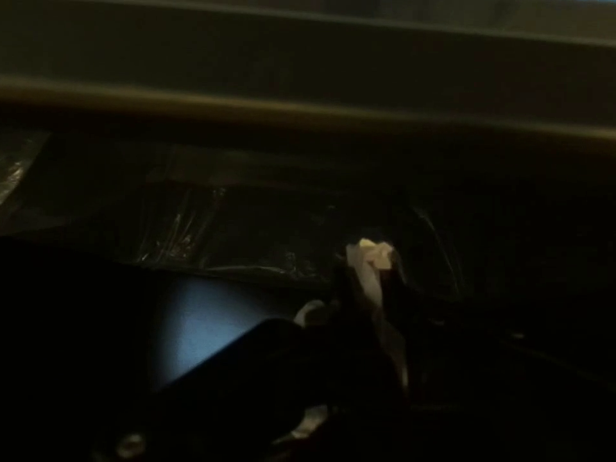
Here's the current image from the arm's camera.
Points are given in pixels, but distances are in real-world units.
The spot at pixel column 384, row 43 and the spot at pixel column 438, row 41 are 0.9 cm apart.
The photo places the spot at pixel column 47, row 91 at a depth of 8.0 cm.
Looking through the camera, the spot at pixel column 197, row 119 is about 8.0 cm away.
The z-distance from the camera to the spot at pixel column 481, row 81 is 7.8 cm.
